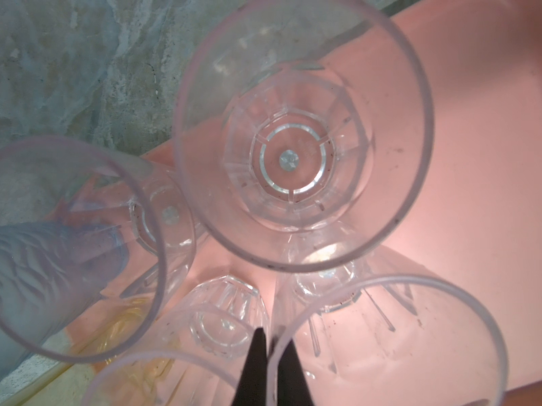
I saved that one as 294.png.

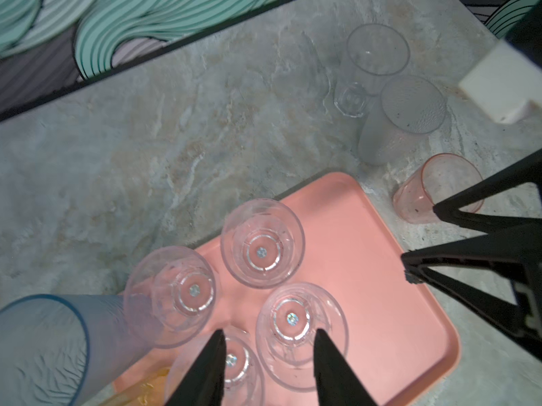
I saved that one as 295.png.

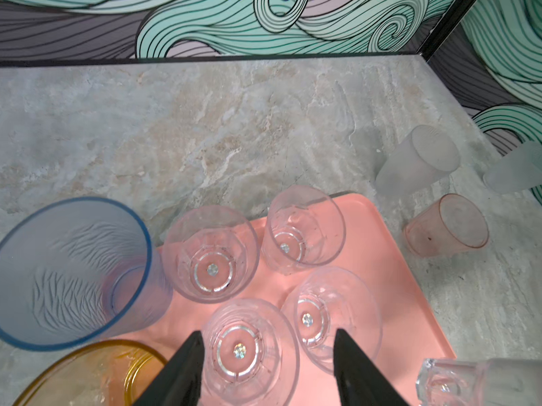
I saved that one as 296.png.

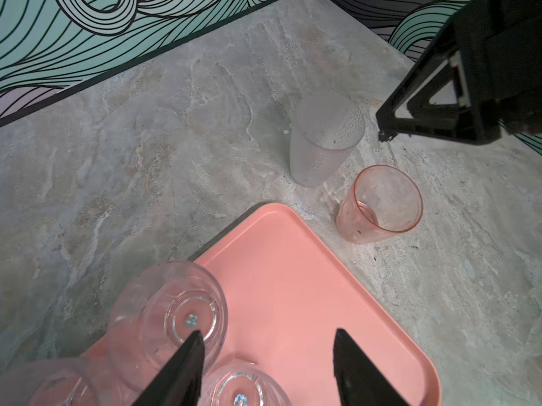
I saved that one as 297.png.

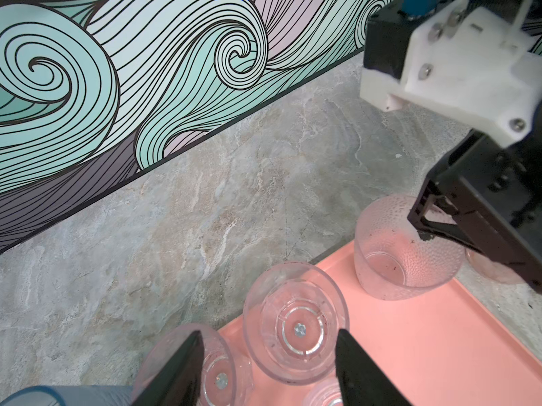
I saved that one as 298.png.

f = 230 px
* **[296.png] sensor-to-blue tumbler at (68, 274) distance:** 7.0 inches
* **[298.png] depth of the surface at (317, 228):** 12.4 inches
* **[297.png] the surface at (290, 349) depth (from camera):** 9.5 inches
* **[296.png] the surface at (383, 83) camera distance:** 21.2 inches
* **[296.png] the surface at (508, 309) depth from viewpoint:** 13.9 inches
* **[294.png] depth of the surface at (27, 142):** 7.0 inches
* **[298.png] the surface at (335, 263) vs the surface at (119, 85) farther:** The surface at (119, 85)
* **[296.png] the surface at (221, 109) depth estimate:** 15.6 inches
